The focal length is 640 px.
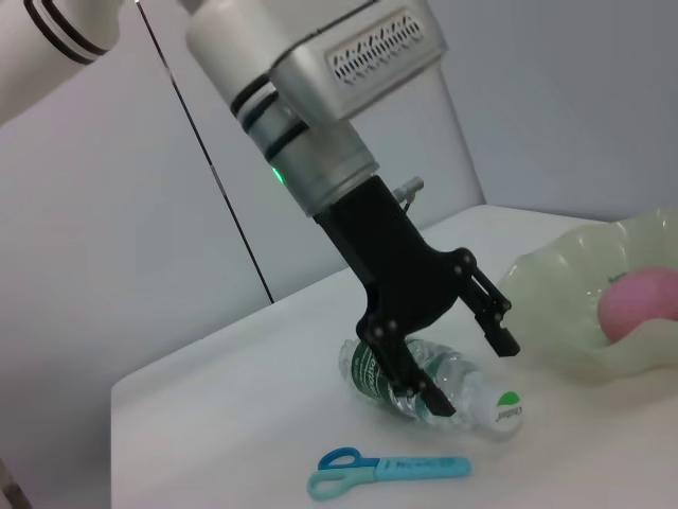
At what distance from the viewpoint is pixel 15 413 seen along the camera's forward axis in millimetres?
836

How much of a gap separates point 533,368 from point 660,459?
14.6 cm

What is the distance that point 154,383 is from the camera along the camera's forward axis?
31.56 inches

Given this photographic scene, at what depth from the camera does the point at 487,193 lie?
0.973 meters

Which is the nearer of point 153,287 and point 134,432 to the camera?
point 134,432

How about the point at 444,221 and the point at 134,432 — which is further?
the point at 444,221

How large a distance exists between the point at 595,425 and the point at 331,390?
0.840ft

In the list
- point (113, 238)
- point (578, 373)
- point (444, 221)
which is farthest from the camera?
point (444, 221)

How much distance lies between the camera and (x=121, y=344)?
873 mm

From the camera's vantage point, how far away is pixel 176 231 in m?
0.874

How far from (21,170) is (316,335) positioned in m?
0.417

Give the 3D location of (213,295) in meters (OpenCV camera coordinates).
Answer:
(-0.188, 0.055, 0.909)

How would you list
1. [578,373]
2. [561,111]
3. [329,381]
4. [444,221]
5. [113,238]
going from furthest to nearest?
[444,221], [113,238], [561,111], [329,381], [578,373]

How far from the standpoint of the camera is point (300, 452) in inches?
21.04

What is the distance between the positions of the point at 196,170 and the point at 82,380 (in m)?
0.318

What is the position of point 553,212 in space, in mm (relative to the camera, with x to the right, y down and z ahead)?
(272, -57, 847)

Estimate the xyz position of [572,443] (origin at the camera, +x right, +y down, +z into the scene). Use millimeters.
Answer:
(148, 123, 425)

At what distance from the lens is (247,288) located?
925mm

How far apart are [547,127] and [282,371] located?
16.85 inches

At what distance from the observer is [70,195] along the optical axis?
2.694 ft

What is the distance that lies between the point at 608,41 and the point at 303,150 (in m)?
0.442

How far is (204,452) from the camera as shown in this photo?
592 mm

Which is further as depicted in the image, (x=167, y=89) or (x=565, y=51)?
(x=167, y=89)
